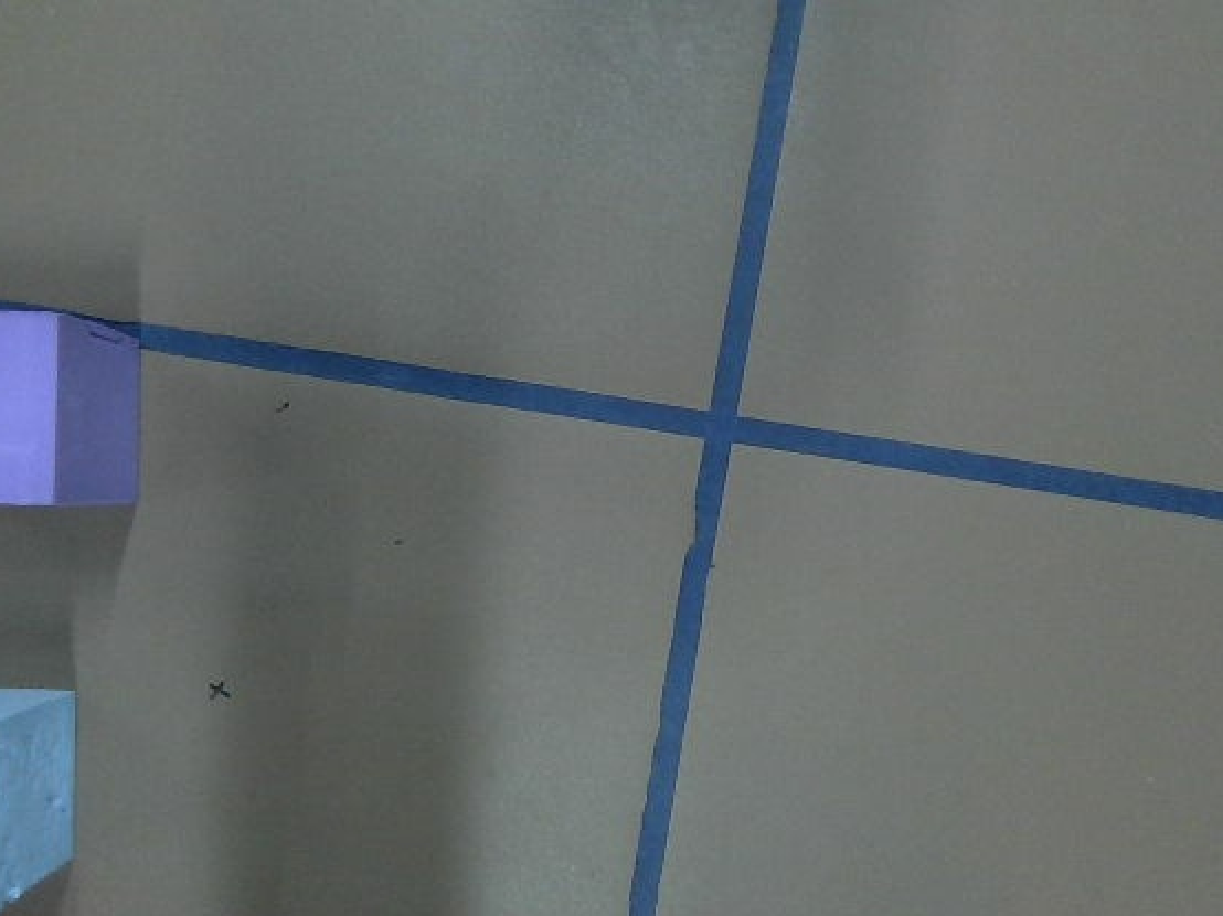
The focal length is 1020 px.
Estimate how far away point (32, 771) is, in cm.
34.3
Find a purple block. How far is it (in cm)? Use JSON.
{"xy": [7, 407], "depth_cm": 31.1}
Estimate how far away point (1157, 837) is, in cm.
37.4
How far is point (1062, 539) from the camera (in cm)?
37.3
